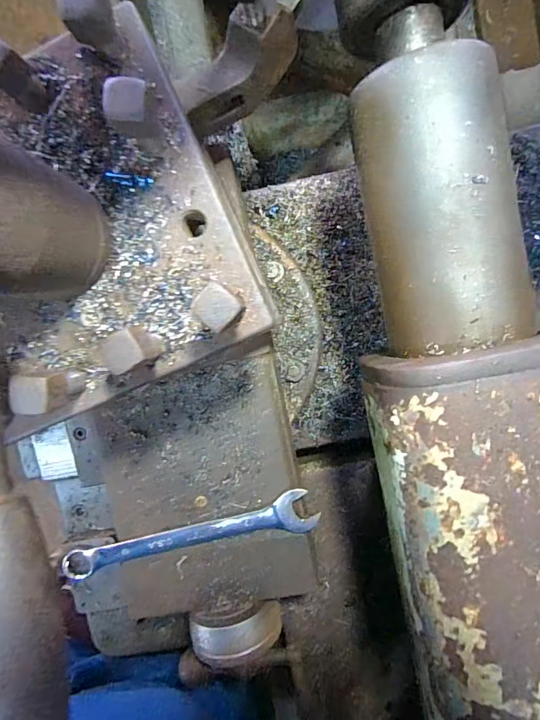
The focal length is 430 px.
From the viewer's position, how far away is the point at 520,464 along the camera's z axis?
17.4cm

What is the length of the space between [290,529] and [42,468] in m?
0.283

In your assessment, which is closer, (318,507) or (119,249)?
(119,249)

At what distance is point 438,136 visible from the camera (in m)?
0.182

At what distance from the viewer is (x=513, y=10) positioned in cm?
42.0

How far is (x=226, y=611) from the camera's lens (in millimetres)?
308

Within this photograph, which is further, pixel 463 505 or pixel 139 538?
pixel 139 538

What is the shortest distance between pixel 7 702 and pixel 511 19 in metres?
0.604

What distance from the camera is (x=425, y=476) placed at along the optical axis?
0.607 feet

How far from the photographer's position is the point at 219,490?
0.302 meters

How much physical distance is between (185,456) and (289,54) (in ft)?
0.822

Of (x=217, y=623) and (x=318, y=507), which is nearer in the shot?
(x=217, y=623)

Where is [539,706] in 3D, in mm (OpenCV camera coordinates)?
(114, 147, 183)

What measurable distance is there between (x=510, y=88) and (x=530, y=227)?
0.156 meters

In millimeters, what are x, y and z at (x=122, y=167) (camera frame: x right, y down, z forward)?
(-59, -77, 172)

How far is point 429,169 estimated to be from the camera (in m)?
0.184

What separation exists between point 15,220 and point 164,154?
7.3 centimetres

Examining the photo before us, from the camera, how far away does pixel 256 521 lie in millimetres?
299

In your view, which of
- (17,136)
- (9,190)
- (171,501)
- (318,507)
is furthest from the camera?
(318,507)

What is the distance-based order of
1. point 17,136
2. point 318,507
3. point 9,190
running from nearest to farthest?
point 9,190
point 17,136
point 318,507

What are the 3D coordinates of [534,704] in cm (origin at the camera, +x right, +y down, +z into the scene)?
(11.2, 14.6, 18.3)

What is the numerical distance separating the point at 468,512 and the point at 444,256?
4.29 inches

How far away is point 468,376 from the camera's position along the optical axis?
17.4 cm
